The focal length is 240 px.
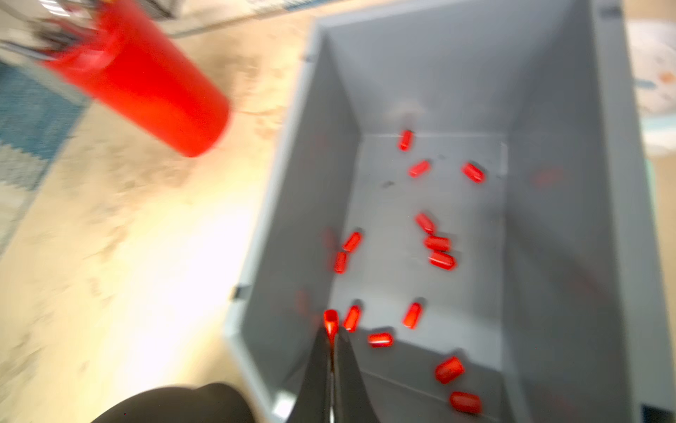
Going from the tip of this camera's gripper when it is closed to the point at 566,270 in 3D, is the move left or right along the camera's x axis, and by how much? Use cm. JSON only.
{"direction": "right", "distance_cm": 10.0}

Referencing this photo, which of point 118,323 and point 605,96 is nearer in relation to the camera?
point 605,96

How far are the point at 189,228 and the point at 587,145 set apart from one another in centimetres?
36.2

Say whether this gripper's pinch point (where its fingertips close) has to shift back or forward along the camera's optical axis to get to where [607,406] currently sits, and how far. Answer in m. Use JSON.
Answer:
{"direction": "back", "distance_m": 0.020}

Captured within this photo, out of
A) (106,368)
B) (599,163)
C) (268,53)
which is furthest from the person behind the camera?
(268,53)

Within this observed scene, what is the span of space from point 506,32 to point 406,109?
0.271 ft

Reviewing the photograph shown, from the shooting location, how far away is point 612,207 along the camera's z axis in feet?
0.269

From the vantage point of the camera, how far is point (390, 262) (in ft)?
0.687

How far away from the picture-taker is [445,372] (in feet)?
0.546

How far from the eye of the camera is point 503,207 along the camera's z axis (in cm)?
19.5

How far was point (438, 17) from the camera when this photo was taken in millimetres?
146

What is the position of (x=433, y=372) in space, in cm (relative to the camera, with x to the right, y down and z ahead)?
(7.3, 11.2, 17.4)

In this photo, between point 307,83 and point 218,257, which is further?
point 218,257

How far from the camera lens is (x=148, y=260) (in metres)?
0.314

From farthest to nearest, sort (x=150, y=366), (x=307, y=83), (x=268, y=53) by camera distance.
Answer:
(x=268, y=53) > (x=150, y=366) > (x=307, y=83)

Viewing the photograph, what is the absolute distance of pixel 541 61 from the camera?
0.493 feet

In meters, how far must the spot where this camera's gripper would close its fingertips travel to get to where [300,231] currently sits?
0.077

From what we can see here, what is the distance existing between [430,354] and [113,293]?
1.287ft

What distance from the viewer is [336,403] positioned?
0.210 feet

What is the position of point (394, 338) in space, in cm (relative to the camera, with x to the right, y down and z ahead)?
(4.8, 9.6, 19.0)

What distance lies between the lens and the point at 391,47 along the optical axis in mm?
169

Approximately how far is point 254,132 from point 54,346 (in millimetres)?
382

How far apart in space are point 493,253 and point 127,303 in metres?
0.412

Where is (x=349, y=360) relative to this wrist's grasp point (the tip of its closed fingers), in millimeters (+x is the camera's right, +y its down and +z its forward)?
(4, -6, -19)

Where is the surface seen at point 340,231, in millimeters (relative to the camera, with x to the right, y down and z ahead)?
(6, 19, 221)

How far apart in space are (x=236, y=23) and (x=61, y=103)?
46.8cm

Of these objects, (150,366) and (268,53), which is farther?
(268,53)
